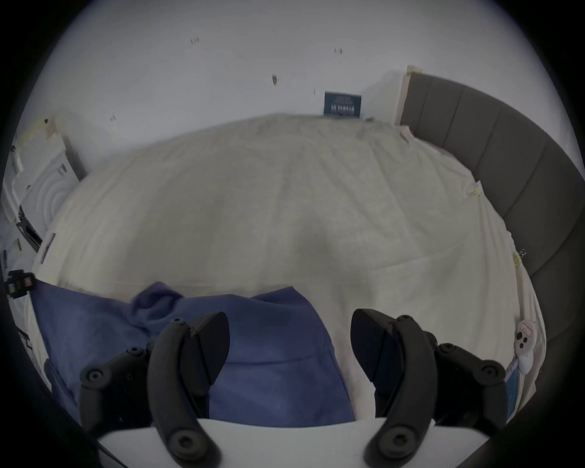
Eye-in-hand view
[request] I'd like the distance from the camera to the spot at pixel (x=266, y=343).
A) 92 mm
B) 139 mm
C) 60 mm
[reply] B)
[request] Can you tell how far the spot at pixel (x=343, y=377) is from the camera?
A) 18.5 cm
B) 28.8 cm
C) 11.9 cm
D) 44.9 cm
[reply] C)
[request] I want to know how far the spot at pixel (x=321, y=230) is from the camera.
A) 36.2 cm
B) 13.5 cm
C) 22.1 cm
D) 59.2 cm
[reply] C)
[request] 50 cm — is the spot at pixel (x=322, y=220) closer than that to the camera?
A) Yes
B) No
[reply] A)
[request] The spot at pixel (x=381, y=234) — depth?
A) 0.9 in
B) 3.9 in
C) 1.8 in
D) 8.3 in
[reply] D)
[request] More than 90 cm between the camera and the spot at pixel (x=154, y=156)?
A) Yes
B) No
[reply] B)
